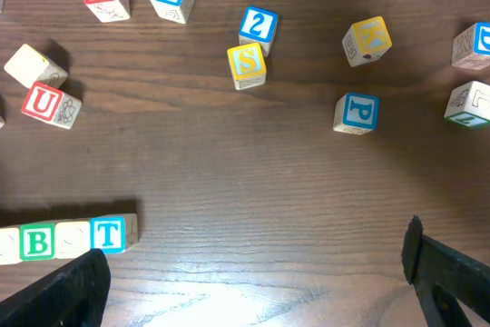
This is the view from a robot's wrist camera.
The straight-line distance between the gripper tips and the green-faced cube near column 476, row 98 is 10.9 inches.
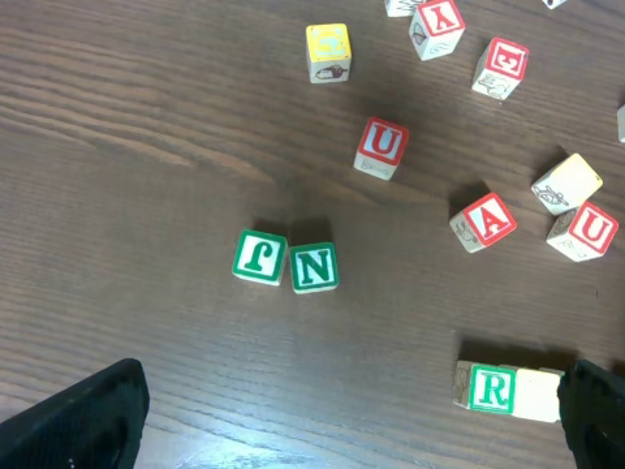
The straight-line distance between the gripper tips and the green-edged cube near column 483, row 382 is 8.0 inches.
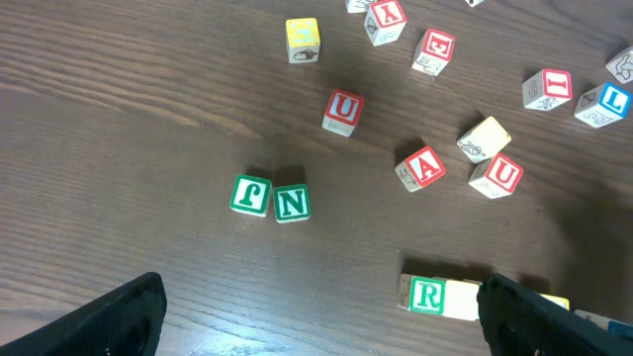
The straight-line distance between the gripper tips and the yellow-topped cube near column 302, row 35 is 10.7 inches.
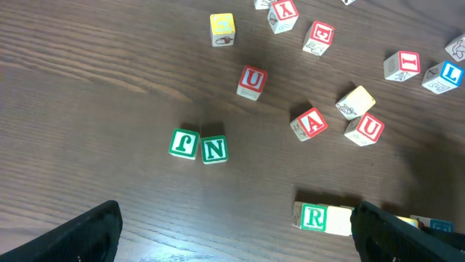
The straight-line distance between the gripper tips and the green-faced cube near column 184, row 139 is 7.4 inches.
